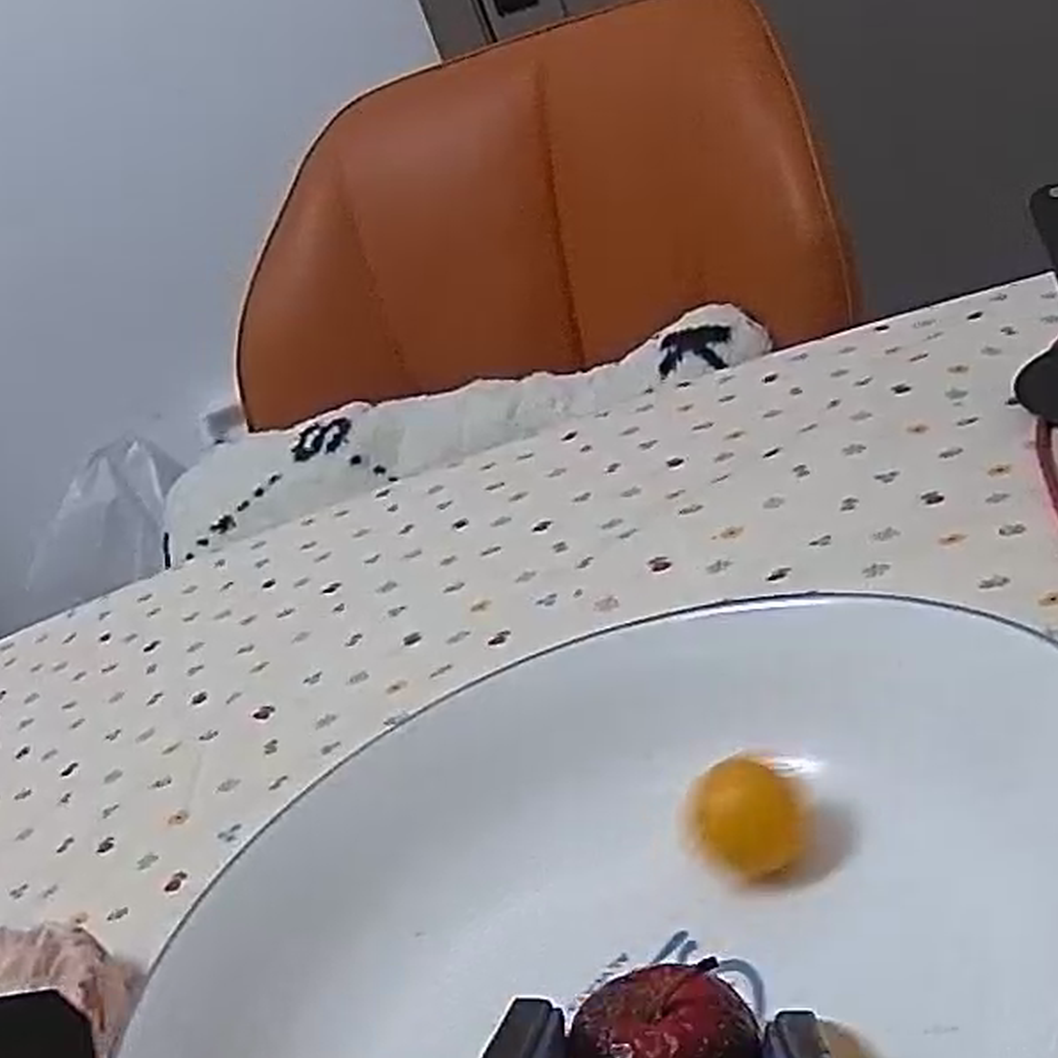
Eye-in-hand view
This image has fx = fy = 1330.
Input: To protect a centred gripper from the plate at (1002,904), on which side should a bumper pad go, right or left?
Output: Right
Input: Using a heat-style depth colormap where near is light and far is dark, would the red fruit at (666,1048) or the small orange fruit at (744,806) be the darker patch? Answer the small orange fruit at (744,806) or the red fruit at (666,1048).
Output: The small orange fruit
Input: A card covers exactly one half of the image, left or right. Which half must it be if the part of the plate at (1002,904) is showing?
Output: Left
